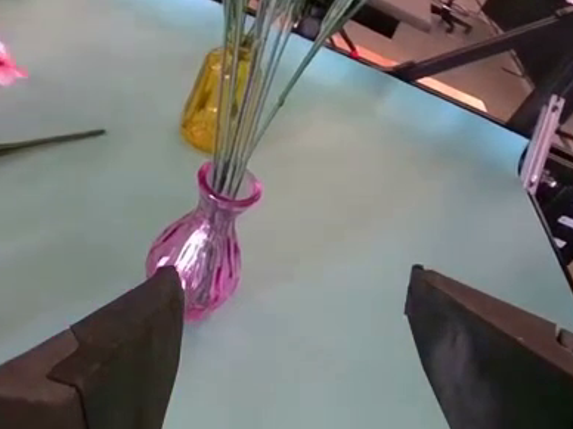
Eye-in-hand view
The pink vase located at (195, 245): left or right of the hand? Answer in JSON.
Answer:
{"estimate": "left"}
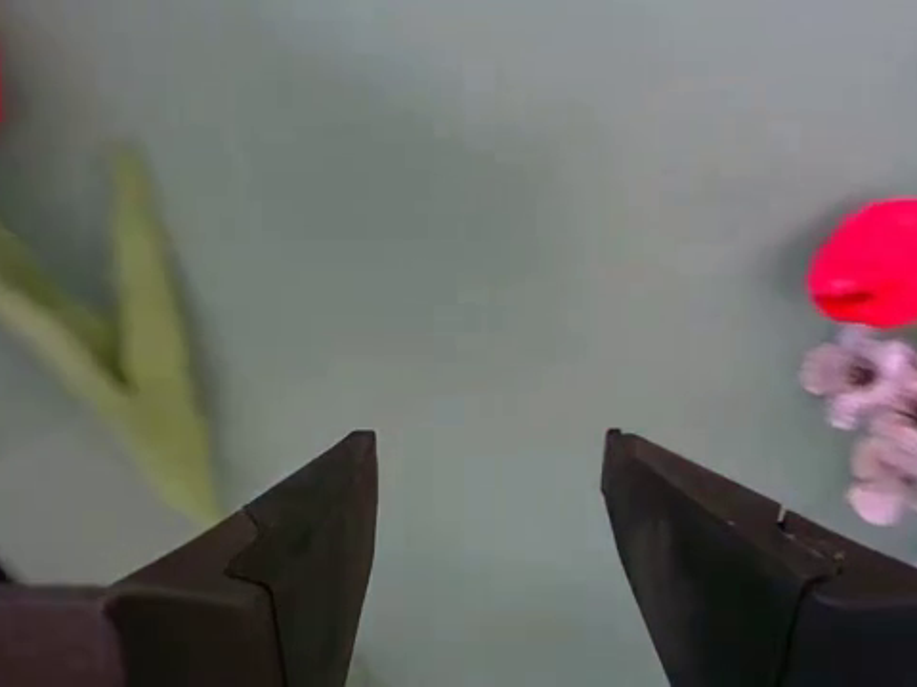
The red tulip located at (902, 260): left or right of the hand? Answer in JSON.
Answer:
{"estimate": "right"}
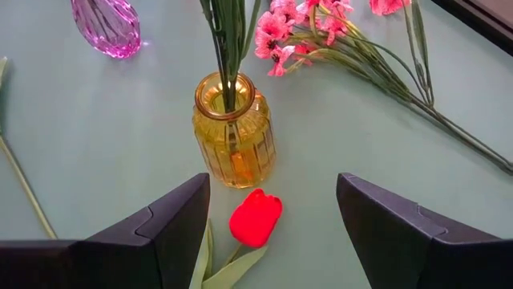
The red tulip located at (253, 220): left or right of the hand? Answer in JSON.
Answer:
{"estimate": "left"}
